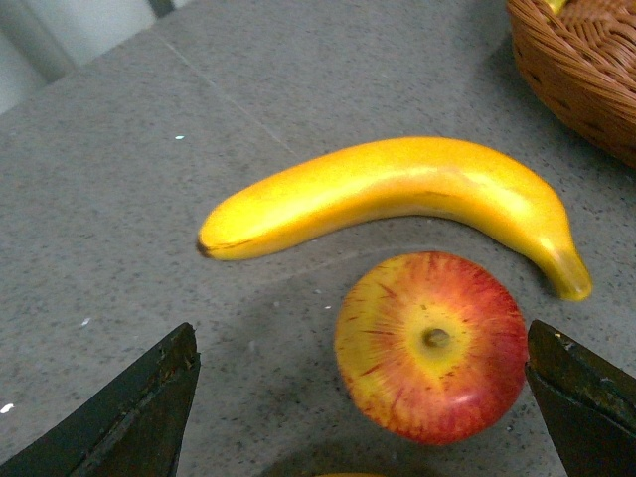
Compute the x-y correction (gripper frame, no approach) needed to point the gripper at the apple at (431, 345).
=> Move 3.0 cm to the right and 2.7 cm down.
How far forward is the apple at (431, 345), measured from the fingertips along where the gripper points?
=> Around 2.1 cm forward.
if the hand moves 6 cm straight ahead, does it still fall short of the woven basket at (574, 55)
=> yes
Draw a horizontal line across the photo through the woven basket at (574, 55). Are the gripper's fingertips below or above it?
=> The gripper's fingertips appear below the woven basket at (574, 55) in the photo.
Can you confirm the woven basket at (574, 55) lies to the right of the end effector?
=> yes
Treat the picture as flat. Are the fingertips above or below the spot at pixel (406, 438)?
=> The fingertips appear above the spot at pixel (406, 438) in the picture.
